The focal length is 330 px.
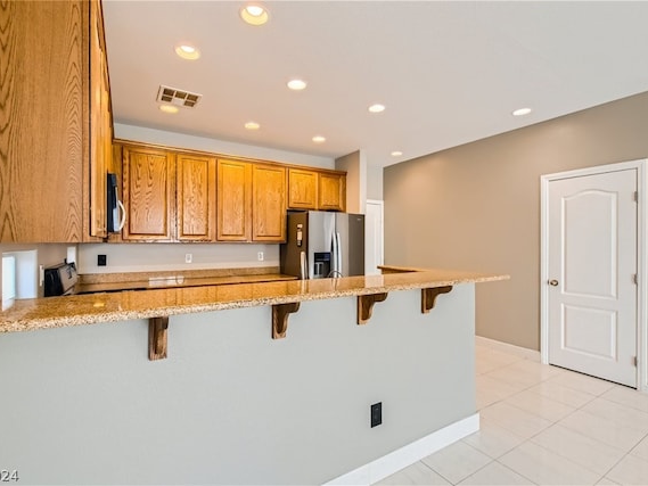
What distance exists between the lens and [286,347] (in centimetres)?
158

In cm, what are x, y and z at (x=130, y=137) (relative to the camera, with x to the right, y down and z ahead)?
(-218, -119, 364)

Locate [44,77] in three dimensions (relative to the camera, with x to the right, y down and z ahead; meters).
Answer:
(-1.04, -0.62, 1.20)

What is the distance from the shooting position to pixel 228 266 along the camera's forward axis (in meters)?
4.30

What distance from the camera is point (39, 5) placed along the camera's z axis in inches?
47.0

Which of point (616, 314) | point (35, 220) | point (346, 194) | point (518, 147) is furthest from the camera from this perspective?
point (346, 194)

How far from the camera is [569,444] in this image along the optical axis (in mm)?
2249

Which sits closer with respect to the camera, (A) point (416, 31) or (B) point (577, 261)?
(A) point (416, 31)

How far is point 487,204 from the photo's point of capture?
421cm

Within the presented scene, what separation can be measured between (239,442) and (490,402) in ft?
7.40

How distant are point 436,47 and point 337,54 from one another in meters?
0.66

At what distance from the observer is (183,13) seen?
1.87 meters

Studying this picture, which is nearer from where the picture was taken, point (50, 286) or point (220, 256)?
point (50, 286)

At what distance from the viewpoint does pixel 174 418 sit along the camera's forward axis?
1298 millimetres

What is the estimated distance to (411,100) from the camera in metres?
3.09

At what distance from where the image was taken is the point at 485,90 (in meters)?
2.91

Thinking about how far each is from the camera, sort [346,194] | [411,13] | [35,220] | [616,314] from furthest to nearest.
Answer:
[346,194] > [616,314] > [411,13] > [35,220]

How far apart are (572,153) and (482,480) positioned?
322 centimetres

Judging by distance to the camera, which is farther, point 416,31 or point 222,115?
point 222,115

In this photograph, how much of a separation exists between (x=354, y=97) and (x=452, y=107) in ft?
3.31

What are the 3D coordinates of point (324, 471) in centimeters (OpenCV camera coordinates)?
(0, 117, 169)

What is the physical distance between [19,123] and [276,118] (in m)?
2.53

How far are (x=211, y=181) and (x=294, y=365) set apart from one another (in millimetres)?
2864
